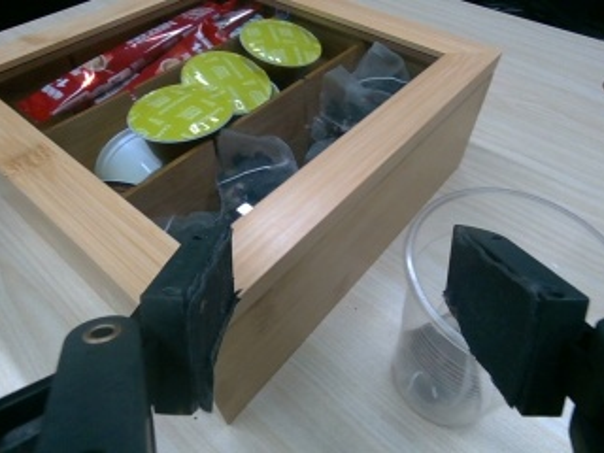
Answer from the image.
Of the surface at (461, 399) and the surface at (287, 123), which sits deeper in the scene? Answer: surface at (287, 123)
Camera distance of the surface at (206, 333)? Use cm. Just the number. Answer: 7.8
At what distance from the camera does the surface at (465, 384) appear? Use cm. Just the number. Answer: 14.2
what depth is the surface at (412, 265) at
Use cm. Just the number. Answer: 13.0
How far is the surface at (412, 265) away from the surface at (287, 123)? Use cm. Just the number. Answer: 14.0
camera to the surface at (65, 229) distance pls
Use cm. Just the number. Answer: 14.8
